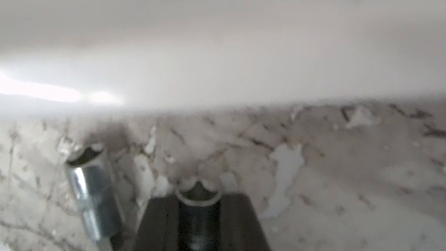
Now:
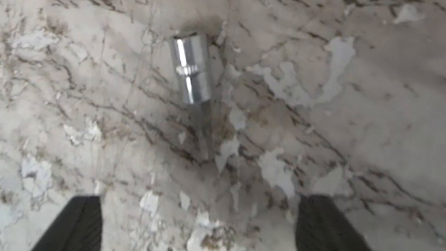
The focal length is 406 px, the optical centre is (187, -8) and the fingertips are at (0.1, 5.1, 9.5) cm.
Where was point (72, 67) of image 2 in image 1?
out of view
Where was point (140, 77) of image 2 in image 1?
[57, 192]
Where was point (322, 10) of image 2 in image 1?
[266, 113]
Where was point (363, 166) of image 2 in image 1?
out of view
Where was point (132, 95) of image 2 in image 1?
[50, 213]
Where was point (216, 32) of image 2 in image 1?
[144, 139]
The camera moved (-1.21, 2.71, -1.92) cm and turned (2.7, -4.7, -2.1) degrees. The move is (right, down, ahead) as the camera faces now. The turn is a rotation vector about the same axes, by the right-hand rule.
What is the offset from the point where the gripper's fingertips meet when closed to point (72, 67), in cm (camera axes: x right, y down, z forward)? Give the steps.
Same point in image 1: out of view, so can't triangulate
Depth by eye ≈ 12.6 cm
Right of the camera = (x − centre x) × depth ÷ focal length = (72 − 187) × 12.6 ÷ 406 = -3.6 cm
Down from the camera = (y − centre y) × depth ÷ focal length = (67 − (-8)) × 12.6 ÷ 406 = 2.3 cm
From the fingertips = (right, down, depth) − fingertips = (-3.6, 2.3, 12.6) − (0.1, 5.1, 9.5) = (-3.7, -2.8, 3.1) cm
If I closed now, would that point be between the fingertips? no
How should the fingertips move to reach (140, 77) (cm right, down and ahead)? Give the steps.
Same point in image 1: (57, 192)
Lens distortion: small
With the camera's turn undone = (57, 192) rotated by (-2.7, 4.7, 2.1) degrees = (83, 207)
Parallax in y = 207 − 77 = 130 px
Pixels from centre = 207 − (-8) = 215 px
Depth = (focal length × move down − pixels from centre × move ahead) ÷ parallax = (406 × 2.71 − 215 × (-1.92)) ÷ 130 = (1100.26 − (-412.8)) ÷ 130 = 1513.06 ÷ 130 = 11.6 cm
Right of the camera = (x − centre x) × depth ÷ focal length = (140 − 187) × 11.6 ÷ 406 = -1.3 cm
Down from the camera = (y − centre y) × depth ÷ focal length = (77 − (-8)) × 11.6 ÷ 406 = 2.4 cm
From the fingertips = (right, down, depth) − fingertips = (-1.3, 2.4, 11.6) − (0.1, 5.1, 9.5) = (-1.4, -2.7, 2.1) cm
If I closed now, would that point be between the fingertips? no
